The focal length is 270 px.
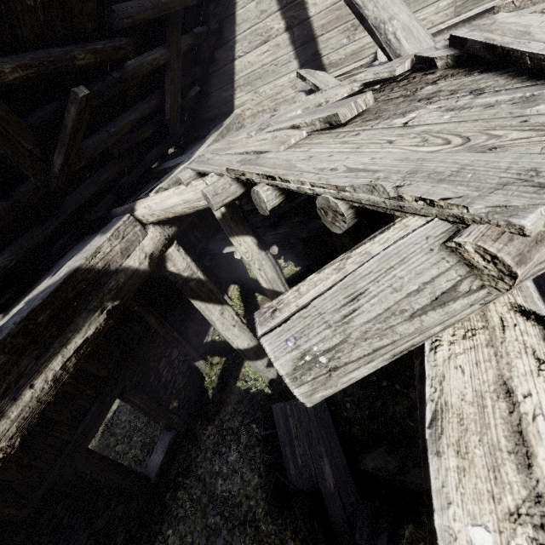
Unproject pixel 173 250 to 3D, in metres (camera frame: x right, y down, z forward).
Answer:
(-1.73, -0.38, 4.75)

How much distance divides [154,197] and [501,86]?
13.1 feet

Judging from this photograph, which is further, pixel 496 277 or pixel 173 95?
pixel 173 95

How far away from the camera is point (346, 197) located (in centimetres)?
132

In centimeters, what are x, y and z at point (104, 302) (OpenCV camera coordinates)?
(-218, 39, 354)

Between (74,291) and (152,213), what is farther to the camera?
(152,213)

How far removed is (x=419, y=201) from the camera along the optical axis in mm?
1004

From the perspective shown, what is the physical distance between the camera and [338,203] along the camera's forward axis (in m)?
1.38

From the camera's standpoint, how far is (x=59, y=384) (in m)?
3.01

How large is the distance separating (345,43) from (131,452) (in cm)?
1284

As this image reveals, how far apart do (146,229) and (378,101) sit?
12.1ft

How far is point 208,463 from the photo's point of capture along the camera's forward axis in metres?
7.75

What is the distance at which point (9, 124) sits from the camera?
2.49 metres

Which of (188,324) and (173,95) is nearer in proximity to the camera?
(173,95)

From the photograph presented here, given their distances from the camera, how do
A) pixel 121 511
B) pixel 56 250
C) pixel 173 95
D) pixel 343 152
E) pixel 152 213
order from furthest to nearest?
pixel 121 511 > pixel 173 95 > pixel 56 250 > pixel 152 213 > pixel 343 152

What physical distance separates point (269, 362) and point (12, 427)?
529 centimetres

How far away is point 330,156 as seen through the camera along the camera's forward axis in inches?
67.9

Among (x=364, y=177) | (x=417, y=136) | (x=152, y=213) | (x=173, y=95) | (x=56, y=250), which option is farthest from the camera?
(x=173, y=95)

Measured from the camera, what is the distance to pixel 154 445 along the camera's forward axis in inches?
349

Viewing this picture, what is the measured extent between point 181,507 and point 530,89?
10042mm

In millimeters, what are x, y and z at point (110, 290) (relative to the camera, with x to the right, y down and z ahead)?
(-2166, 244, 3639)

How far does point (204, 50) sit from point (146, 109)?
261 cm

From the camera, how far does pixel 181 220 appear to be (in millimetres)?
5000
